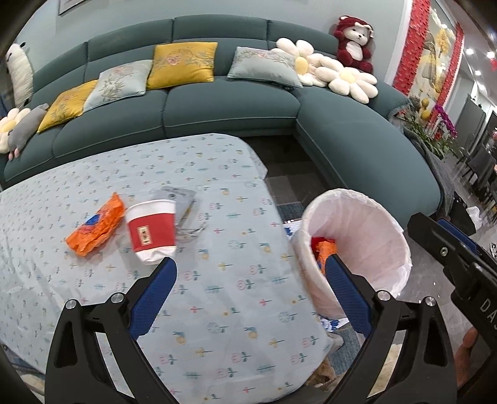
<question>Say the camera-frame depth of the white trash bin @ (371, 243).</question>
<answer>38.5 cm from the camera.</answer>
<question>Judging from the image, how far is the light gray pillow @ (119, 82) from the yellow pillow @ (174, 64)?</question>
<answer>About 33.3 cm apart.</answer>
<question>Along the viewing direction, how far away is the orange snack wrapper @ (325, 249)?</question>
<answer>Around 39.4 cm.</answer>
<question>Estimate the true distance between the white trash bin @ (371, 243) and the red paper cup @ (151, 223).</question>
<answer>Best guess: 46.0 cm.</answer>
